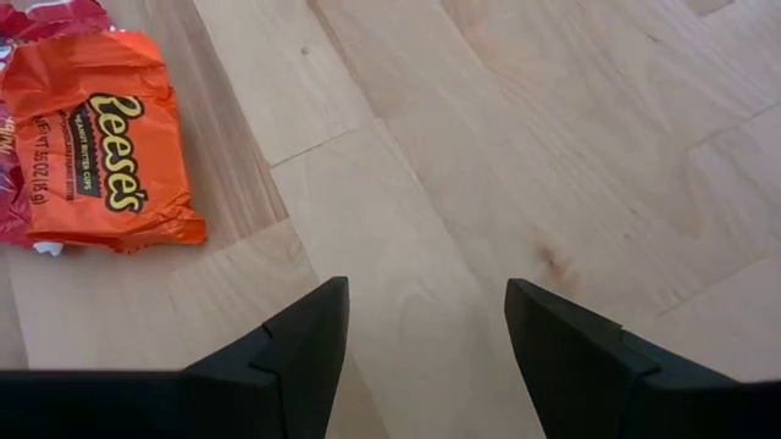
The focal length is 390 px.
Is the red candy packet at pixel (53, 22) at a distance of less than 30 cm from the tips of the gripper fingers? (yes/no)
Answer:
yes
